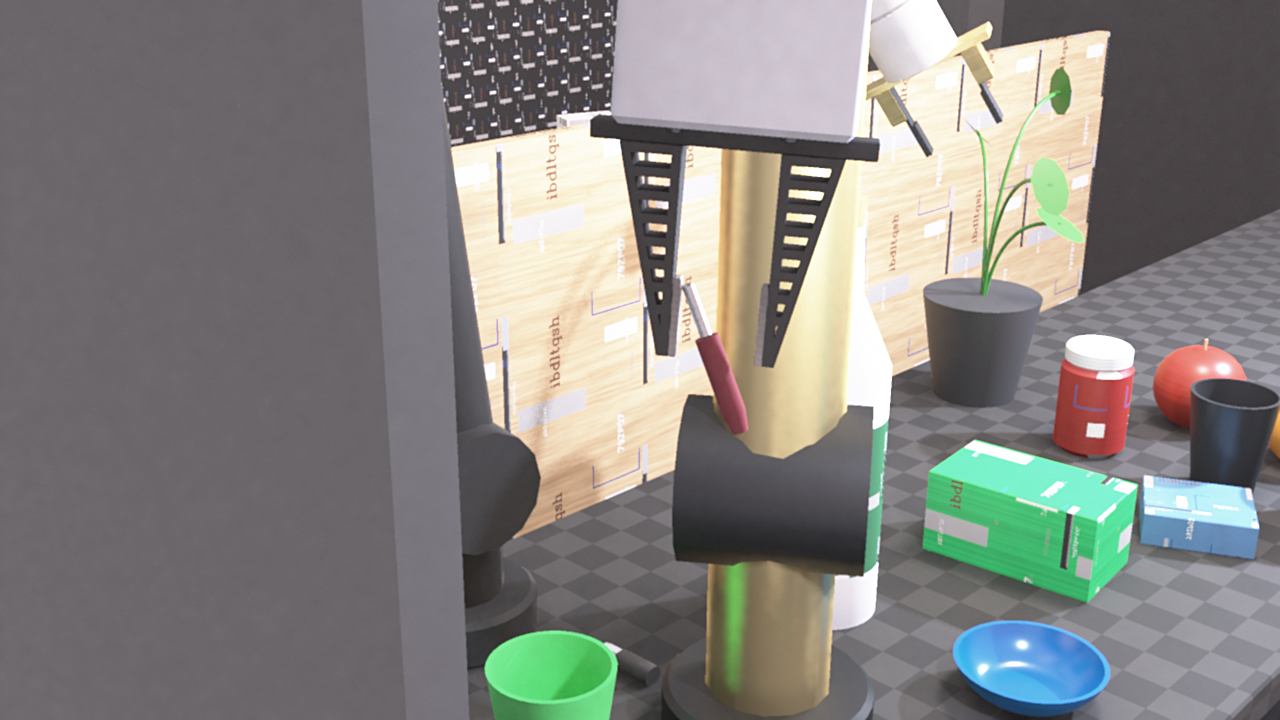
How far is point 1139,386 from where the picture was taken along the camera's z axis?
4.720 ft

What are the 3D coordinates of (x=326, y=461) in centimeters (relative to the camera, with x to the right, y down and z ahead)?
(-7.9, 2.6, 35.7)

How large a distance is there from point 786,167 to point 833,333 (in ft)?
1.174

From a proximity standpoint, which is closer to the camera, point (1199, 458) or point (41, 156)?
point (41, 156)

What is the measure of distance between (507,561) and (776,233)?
0.629m

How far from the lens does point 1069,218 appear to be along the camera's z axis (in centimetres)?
232.7

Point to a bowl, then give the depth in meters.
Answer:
(1030, 667), 0.941 meters

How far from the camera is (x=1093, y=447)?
126.0 centimetres

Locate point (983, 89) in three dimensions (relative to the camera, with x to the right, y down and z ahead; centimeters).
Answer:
(27.4, -21.6, 112.8)

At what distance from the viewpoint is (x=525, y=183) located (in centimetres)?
145.5

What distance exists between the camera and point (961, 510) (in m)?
1.074

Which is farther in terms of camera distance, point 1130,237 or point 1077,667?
point 1130,237

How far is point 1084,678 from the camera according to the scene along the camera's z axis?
91.6cm

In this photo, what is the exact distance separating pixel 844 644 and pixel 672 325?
58.7 centimetres

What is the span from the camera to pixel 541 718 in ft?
2.535

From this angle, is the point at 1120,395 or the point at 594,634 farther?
the point at 1120,395

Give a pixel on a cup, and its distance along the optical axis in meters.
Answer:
(1230,430), 1.159 meters

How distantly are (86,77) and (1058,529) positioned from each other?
804 mm

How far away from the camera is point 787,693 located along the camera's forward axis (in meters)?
0.830
